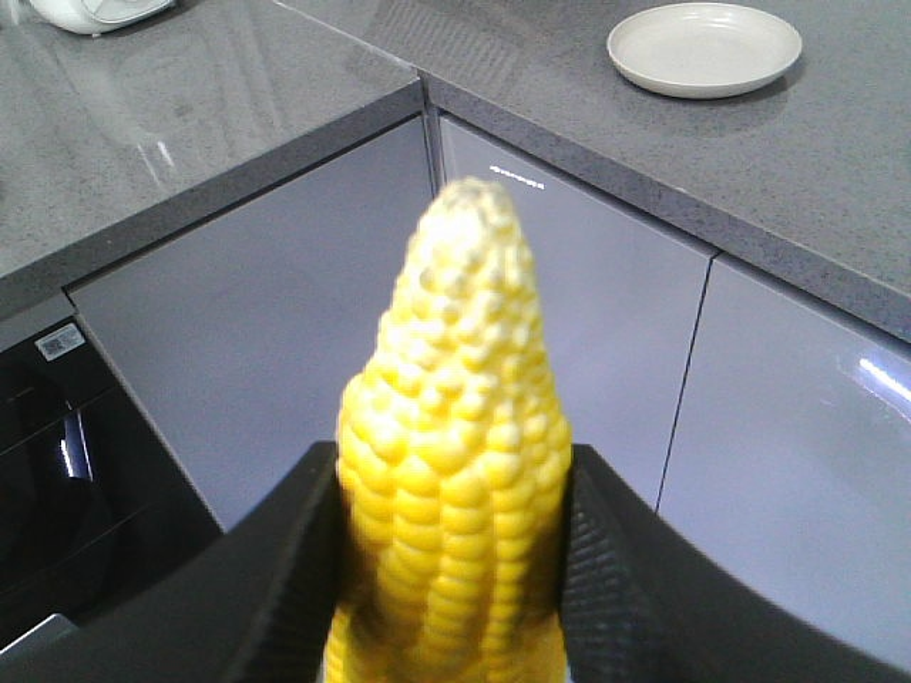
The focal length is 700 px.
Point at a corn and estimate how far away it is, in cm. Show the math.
Pixel: (453, 430)
Opposite edges: (338, 429), (570, 434)
Apparent span = sqrt((570 - 338)**2 + (434 - 429)**2) = 232 px
Physical span ~ 3.5 cm
Distance from the camera = focal length * physical span / apparent span = 700 * 3.5 / 232 = 10.6 cm
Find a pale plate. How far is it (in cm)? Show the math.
Pixel: (701, 50)
Opposite edges: (608, 50), (800, 50)
Apparent span = 800 - 608 = 192 px
Physical span ~ 19.7 cm
Distance from the camera = focal length * physical span / apparent span = 700 * 19.7 / 192 = 71.8 cm
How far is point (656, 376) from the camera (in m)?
0.820
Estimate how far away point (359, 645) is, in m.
0.110
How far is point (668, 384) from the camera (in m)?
0.812
